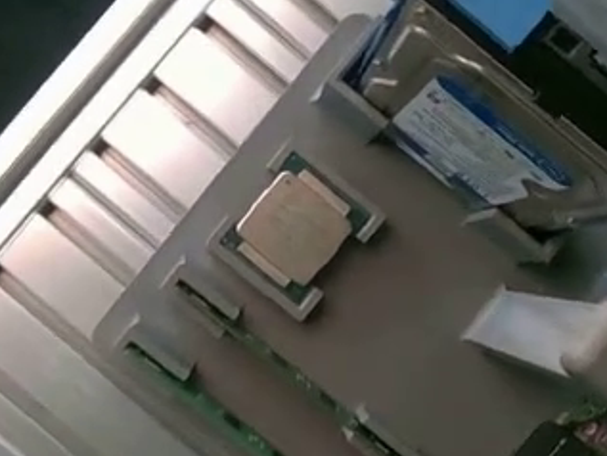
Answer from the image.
<question>I want the one farther from the camera, the ram @ (242, 433) or point (586, 192).</question>
<answer>ram @ (242, 433)</answer>
<question>Give the 3D distance separating the ram @ (242, 433) and point (14, 320). Use millimetres. Roughly is fine.</question>
<answer>126</answer>
<question>In this picture, how far from the camera is point (211, 198), in millimetres? Roughly is fine.</question>
<answer>364</answer>
<question>What depth does the camera see point (14, 320) at, in millimetres? Roughly is fine.</question>
<answer>363</answer>
<question>For this image, is point (512, 14) less than 160 millimeters away from the camera? Reply YES or NO.</question>
<answer>NO</answer>
<question>Compute the norm of the vector from point (236, 161) to point (362, 397). Use millimetres. Roughly is fine.</question>
<answer>129</answer>
